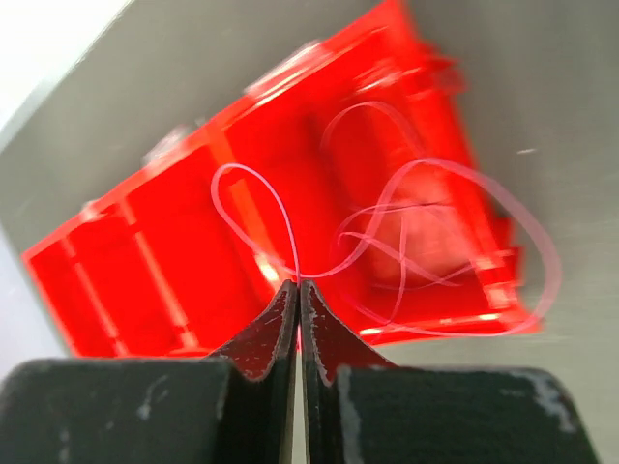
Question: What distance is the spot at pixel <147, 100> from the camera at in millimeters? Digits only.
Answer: 352

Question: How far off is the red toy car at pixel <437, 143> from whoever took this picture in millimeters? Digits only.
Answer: not in frame

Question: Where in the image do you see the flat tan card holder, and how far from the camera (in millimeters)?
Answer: no flat tan card holder visible

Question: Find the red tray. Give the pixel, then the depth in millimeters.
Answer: <174, 232>, 306 mm

